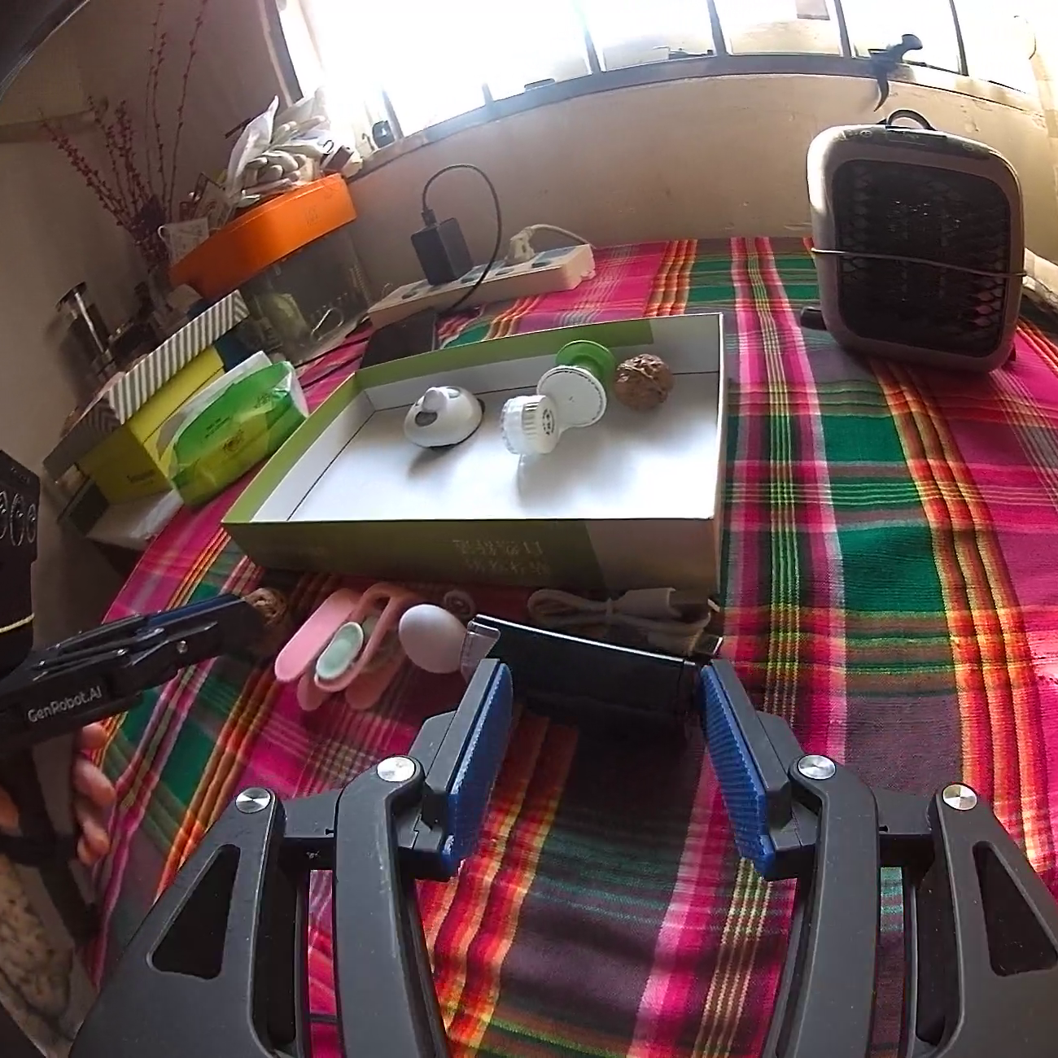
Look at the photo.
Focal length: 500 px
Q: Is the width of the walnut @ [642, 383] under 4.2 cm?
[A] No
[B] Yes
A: [B] Yes
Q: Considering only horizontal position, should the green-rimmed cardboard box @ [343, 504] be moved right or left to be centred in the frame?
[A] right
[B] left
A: [A] right
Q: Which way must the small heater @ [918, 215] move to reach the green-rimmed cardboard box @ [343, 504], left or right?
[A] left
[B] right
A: [A] left
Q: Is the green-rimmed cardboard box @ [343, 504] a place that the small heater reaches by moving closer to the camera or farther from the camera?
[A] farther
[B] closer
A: [A] farther
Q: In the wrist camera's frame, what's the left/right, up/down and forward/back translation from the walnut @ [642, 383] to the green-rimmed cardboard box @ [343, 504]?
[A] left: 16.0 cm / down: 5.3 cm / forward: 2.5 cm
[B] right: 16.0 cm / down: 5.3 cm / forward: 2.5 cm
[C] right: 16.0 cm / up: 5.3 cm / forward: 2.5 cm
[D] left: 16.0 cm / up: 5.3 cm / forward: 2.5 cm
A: [A] left: 16.0 cm / down: 5.3 cm / forward: 2.5 cm
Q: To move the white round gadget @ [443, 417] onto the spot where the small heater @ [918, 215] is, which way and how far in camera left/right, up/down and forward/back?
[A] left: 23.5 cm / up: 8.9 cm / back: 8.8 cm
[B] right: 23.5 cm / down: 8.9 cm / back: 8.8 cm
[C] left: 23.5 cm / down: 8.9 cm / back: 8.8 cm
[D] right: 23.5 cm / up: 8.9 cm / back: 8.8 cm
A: [D] right: 23.5 cm / up: 8.9 cm / back: 8.8 cm
